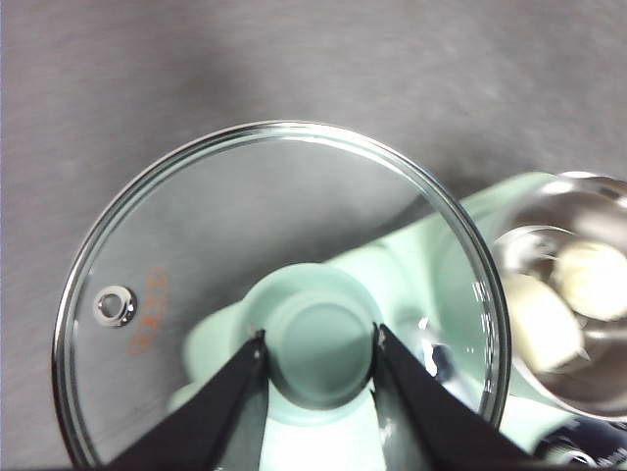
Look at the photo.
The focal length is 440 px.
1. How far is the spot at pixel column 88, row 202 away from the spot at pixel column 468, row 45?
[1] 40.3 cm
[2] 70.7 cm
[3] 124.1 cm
1
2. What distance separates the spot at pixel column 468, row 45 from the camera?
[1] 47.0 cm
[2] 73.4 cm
1
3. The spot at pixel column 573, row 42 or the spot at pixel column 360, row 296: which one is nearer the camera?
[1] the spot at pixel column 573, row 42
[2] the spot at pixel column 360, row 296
2
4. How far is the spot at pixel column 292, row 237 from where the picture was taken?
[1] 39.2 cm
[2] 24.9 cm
1
